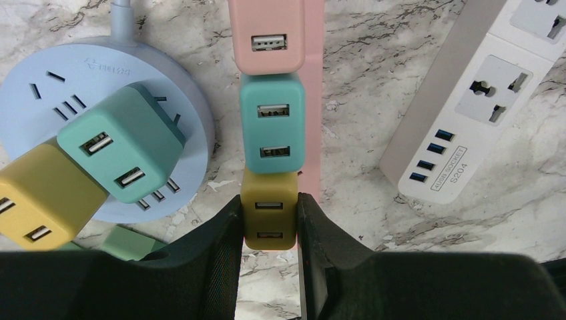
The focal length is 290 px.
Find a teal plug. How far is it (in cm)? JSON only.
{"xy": [271, 93], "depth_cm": 10.9}
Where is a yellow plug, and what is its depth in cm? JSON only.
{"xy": [52, 197], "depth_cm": 12.9}
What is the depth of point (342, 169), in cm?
21.6
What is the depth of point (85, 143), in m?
0.111
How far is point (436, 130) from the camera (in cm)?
17.4
